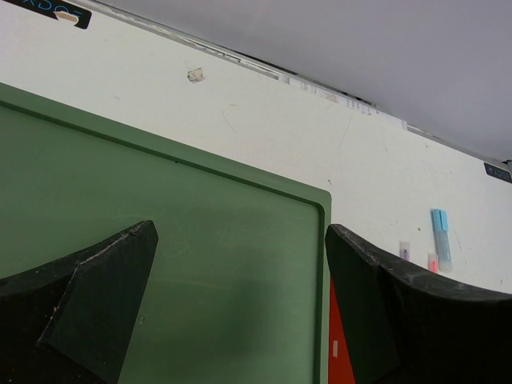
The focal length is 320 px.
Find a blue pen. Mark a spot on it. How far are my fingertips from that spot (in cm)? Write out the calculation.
Where the fingertips would meet: at (238, 230), depth ≈ 14.9 cm
Blue pen: at (440, 218), depth ≈ 58.6 cm
Forward = object depth - fingertip depth = 58.6 - 14.9 = 43.7 cm
Right of the fingertips ≈ 36.4 cm
Down from the fingertips ≈ 2.6 cm
Straight-line distance = √(forward² + right² + down²) = √(43.7² + 36.4² + 2.6²) = 56.9 cm
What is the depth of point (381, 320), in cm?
8.6
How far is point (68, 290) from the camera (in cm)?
8.3
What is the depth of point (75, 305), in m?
0.09
